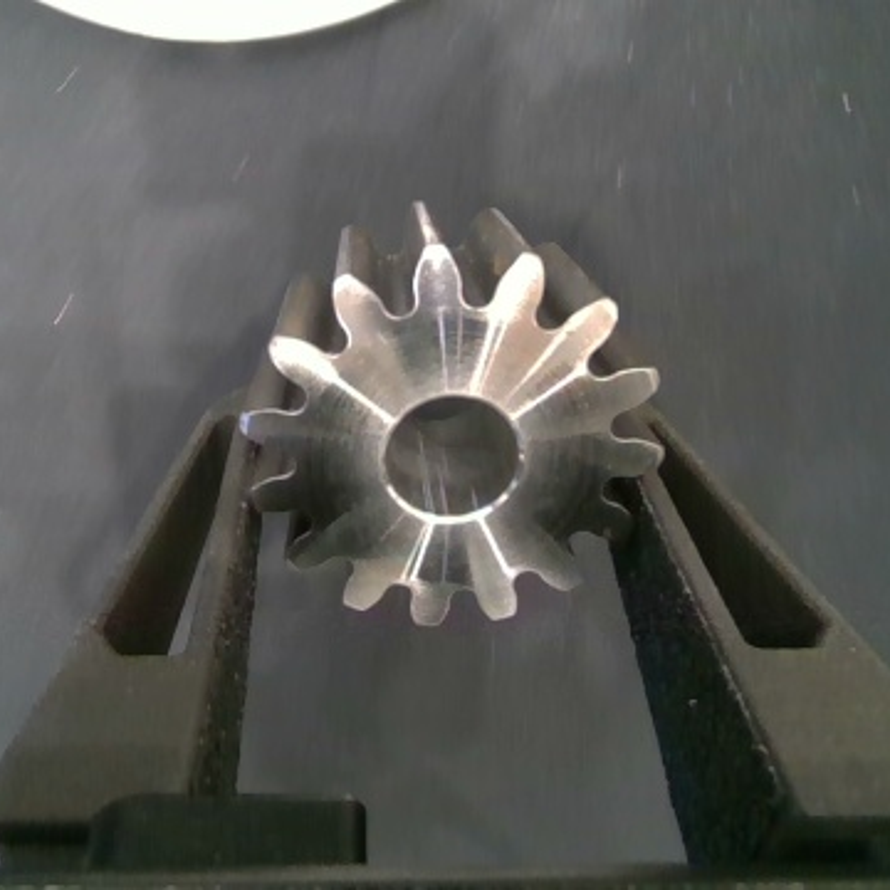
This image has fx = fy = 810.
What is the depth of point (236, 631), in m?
0.085
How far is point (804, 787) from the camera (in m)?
0.065
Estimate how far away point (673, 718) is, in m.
0.088
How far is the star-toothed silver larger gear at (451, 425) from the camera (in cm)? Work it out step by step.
Physical size ≈ 4.6 cm
Edge pixels: (343, 599), (543, 278)
Size in pixels = √((543 - 343)² + (599 - 278)²) = 378 px
Depth = focal length · physical size / size in pixels = 810 · 4.6 / 378 = 9.9 cm
